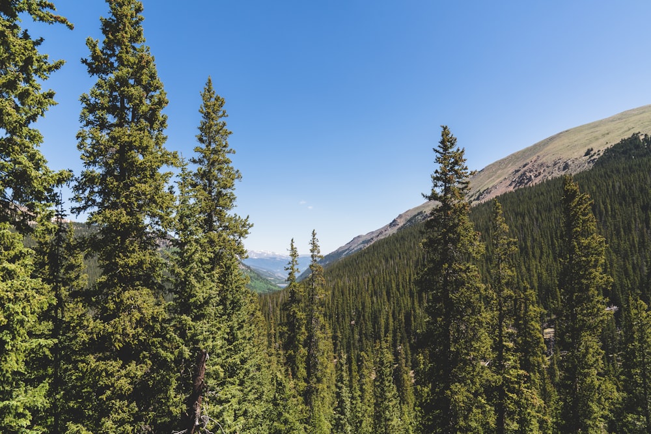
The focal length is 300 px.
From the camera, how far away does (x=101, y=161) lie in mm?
10477

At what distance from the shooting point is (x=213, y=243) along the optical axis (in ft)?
54.4

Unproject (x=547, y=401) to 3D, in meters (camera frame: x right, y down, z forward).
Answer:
(30.77, 25.50, 41.06)

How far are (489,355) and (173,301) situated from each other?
55.3ft

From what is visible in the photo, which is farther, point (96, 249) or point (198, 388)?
point (198, 388)

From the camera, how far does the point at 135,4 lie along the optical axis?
37.9 feet

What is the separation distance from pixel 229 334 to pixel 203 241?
27.4 ft

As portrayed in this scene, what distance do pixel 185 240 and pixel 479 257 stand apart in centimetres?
1445

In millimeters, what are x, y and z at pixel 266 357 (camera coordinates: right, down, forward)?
(-7571, 18071, 38125)

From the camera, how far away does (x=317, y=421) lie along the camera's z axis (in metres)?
31.3

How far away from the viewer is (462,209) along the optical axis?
53.2 feet

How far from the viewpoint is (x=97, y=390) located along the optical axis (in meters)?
9.65

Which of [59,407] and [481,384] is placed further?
[481,384]

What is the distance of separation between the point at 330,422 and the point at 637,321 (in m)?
36.1

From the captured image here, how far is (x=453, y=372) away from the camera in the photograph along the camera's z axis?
608 inches

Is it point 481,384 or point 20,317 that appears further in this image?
point 481,384

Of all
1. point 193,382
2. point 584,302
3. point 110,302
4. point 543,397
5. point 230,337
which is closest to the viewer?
point 110,302

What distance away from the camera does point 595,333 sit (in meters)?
20.7

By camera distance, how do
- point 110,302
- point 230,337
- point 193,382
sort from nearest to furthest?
1. point 110,302
2. point 193,382
3. point 230,337

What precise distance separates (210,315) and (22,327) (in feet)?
19.3

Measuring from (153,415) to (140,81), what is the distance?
1227 cm

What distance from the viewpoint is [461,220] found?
16.2m

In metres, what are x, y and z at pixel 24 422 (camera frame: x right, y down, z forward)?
(-8.06, 5.50, 7.94)
